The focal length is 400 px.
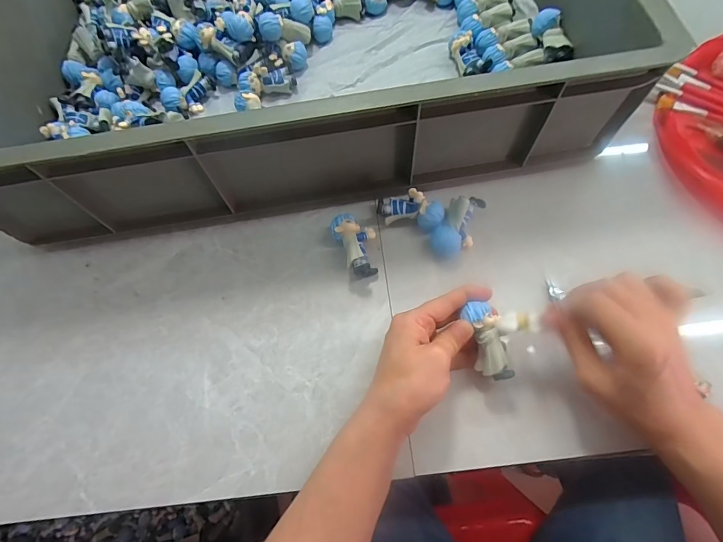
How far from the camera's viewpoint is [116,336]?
357 mm

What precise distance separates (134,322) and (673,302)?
43.1 centimetres

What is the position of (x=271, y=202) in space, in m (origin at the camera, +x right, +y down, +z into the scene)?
(-0.091, -0.068, 0.397)

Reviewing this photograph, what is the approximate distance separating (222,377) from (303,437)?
0.09 m

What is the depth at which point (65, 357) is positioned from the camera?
34.9 cm

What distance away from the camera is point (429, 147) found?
357mm

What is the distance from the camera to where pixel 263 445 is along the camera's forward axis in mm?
312

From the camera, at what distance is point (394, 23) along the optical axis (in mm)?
503

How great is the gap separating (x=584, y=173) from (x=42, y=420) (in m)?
0.55

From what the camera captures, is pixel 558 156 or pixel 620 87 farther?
pixel 558 156

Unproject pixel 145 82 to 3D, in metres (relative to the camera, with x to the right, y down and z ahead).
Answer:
(-0.239, -0.209, 0.439)

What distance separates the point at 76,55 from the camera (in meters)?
0.47

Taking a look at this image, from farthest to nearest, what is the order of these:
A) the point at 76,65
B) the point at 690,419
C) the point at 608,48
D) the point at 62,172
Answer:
the point at 76,65
the point at 608,48
the point at 62,172
the point at 690,419

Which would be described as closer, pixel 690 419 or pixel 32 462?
pixel 690 419

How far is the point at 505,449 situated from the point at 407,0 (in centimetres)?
53.8

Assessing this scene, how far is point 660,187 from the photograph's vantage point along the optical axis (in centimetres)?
39.4

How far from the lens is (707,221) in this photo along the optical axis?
374mm

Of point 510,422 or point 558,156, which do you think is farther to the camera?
point 558,156

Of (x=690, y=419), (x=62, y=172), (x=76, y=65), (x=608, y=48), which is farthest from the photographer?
(x=76, y=65)

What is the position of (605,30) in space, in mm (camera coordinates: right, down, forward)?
(226, -222, 366)

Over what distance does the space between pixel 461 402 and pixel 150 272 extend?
0.31m

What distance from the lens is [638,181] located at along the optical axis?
0.40 metres

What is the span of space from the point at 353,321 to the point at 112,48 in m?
0.40
